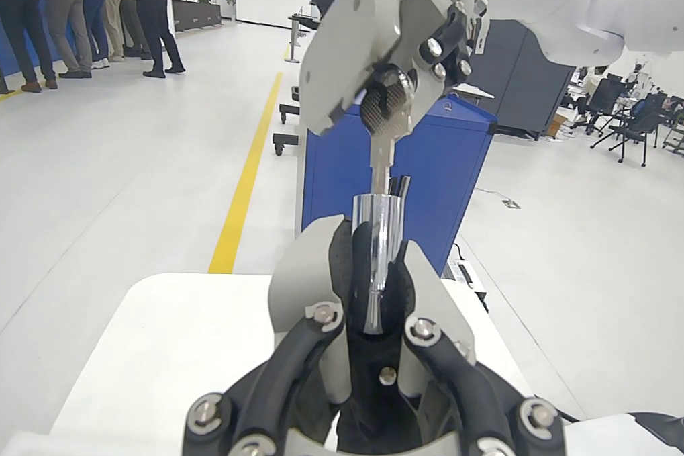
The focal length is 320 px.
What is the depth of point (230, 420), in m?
0.065
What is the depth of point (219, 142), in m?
2.559
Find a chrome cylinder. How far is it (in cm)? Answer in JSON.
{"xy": [382, 211], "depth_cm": 11.5}
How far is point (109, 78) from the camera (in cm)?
349.5
